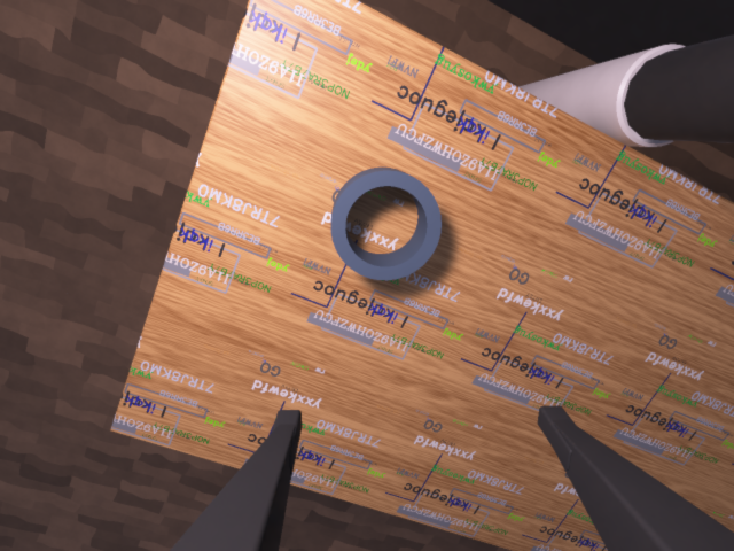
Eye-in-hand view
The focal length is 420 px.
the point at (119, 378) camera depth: 1310 millimeters
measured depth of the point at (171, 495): 1461 millimeters
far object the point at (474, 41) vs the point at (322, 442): the point at (474, 41)
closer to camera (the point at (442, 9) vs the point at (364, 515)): the point at (442, 9)
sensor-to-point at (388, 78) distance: 393 millimeters
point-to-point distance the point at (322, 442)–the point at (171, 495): 1267 millimeters
